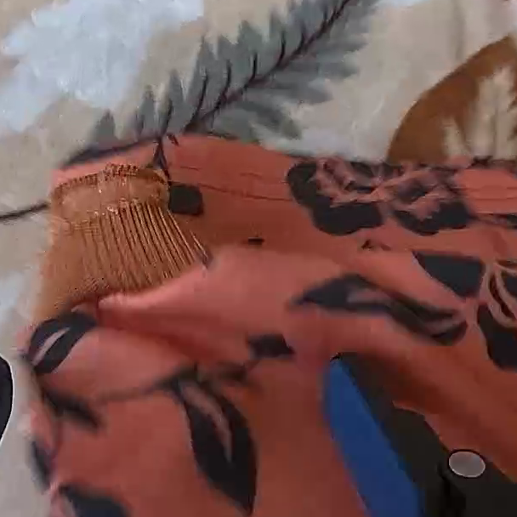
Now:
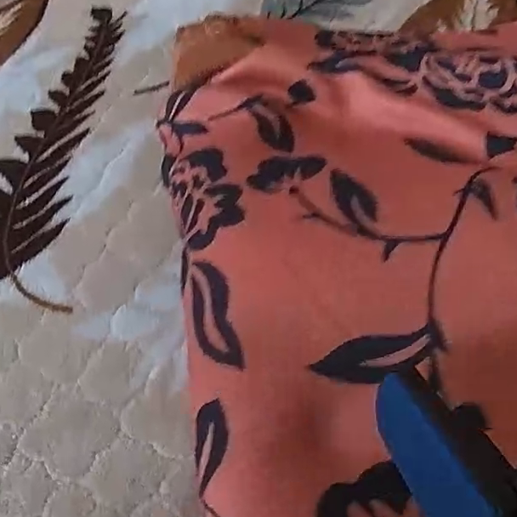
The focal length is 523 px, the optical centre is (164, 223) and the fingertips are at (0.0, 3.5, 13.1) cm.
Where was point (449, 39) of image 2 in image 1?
[478, 185]
